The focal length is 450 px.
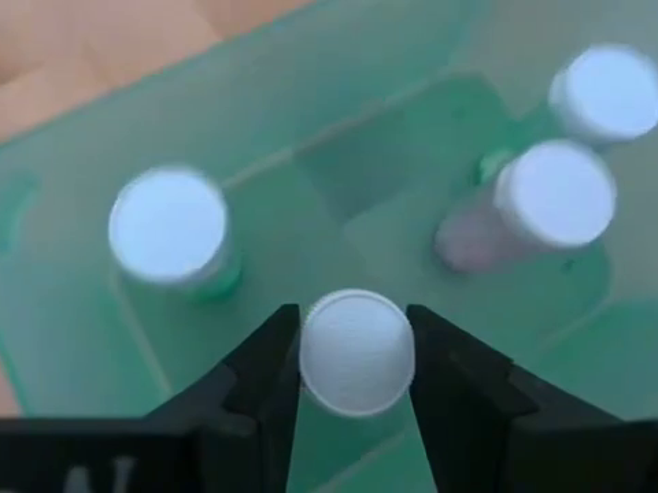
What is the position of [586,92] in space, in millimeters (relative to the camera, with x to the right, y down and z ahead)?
(68, -41, 118)

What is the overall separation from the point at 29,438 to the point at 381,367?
0.066m

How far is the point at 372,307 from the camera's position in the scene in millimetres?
92

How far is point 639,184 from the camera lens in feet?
0.605

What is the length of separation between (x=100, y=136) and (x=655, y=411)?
0.235m

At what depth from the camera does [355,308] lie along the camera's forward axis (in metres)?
0.092

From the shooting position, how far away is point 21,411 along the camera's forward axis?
0.489ft

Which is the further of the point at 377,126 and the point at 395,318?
the point at 377,126

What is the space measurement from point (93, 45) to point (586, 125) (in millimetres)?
184

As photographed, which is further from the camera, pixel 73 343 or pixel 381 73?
pixel 381 73

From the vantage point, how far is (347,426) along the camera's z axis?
6.15 inches

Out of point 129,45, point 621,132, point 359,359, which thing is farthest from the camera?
point 129,45

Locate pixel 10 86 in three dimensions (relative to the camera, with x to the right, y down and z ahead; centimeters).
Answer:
(-12.9, -6.5, 17.4)

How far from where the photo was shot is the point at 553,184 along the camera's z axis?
0.109 meters

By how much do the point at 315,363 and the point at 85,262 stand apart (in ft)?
0.376

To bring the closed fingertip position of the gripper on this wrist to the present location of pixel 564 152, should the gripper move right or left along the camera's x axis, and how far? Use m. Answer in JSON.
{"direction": "right", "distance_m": 0.051}

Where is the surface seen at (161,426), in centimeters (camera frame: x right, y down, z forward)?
(-1.3, 1.4, 3.4)

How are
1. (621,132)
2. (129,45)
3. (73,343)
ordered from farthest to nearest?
(129,45) > (73,343) > (621,132)

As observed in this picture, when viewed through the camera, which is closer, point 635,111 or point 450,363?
point 450,363

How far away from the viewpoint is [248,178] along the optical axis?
0.173m

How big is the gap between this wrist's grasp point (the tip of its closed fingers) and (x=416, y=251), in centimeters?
7.0

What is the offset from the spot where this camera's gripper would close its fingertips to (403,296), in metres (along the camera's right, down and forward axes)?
(0.021, 0.000, 0.059)

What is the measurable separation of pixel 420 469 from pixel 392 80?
0.151 meters

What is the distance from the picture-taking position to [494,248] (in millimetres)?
130

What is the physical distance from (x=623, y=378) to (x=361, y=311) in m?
0.133

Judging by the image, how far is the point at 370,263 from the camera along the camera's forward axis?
170 millimetres

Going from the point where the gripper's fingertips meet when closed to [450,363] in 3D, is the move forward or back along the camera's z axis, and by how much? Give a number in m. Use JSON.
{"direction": "back", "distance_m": 0.033}
